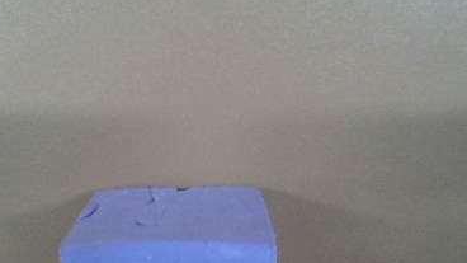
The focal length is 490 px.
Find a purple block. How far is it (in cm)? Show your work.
Location: (173, 262)
Edges: (61, 260), (276, 260)
Apparent size = 276 - 61 = 215 px
Real size: about 5.7 cm
Distance = focal length * real size / apparent size = 490 * 5.7 / 215 = 13.0 cm
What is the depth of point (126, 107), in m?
0.178
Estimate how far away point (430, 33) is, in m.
0.171
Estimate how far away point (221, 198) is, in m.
0.169
